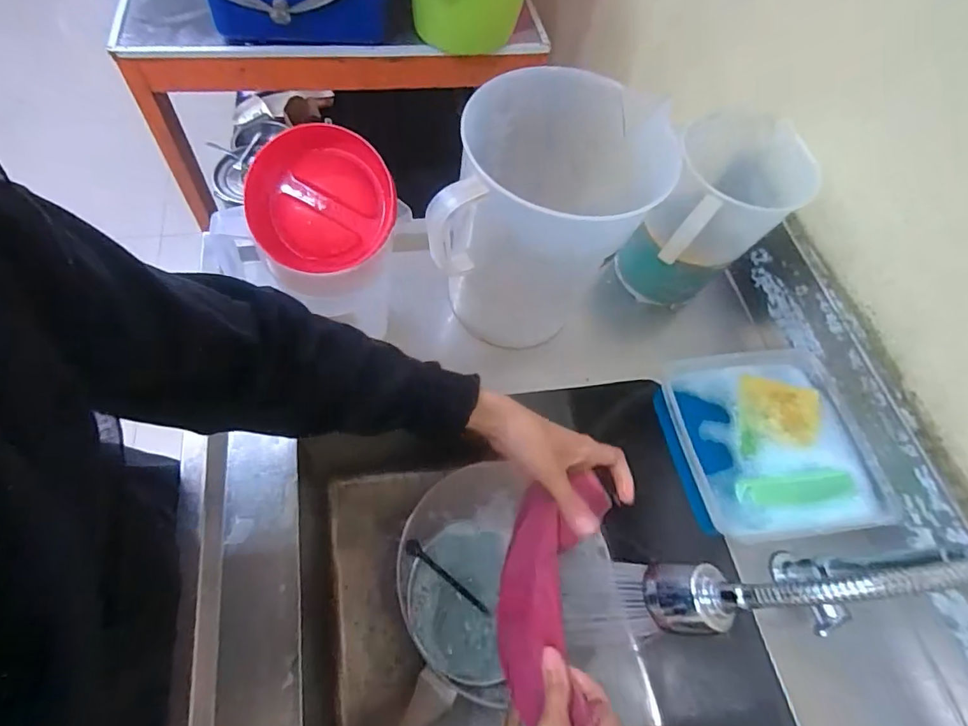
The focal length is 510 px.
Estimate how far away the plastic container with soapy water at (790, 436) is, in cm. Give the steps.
Edge pixels: (667, 374), (893, 522)
True span ~ 30.6 cm
Apparent span = sqrt((893 - 667)**2 + (522 - 374)**2) = 270 px
Depth = focal length * true span / apparent span = 510 * 30.6 / 270 = 57.8 cm
